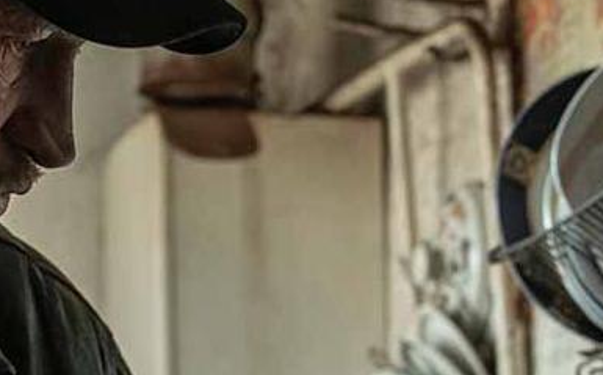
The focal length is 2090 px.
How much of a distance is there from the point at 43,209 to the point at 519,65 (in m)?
1.06

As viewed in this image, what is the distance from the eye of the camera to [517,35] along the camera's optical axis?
9.49ft

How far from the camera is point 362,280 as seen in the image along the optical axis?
3.29 m

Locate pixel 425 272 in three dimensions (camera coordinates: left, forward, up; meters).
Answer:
(-0.18, 3.06, -0.12)

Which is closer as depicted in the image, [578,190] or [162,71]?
[578,190]

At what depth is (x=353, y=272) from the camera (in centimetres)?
329

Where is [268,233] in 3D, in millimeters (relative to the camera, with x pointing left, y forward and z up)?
(51, 3249, -71)

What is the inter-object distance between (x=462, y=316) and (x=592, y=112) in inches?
35.6

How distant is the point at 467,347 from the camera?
2.86m

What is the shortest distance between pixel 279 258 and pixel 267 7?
2.07 feet

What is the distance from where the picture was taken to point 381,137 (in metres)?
3.33

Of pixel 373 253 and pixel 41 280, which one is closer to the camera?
pixel 41 280

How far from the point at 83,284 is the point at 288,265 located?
50cm

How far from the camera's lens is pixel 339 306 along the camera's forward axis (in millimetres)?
3284

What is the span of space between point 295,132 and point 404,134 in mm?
187

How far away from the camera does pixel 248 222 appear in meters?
3.24

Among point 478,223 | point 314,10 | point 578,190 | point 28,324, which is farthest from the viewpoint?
point 314,10

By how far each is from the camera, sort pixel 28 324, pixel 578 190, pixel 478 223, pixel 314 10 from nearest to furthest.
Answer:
pixel 28 324, pixel 578 190, pixel 478 223, pixel 314 10

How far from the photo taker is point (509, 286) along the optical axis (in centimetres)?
281

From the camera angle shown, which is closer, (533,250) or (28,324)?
(28,324)

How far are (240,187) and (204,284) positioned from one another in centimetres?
16

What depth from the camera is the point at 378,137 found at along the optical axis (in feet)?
10.9

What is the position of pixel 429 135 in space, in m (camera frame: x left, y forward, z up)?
(-0.19, 3.16, 0.08)
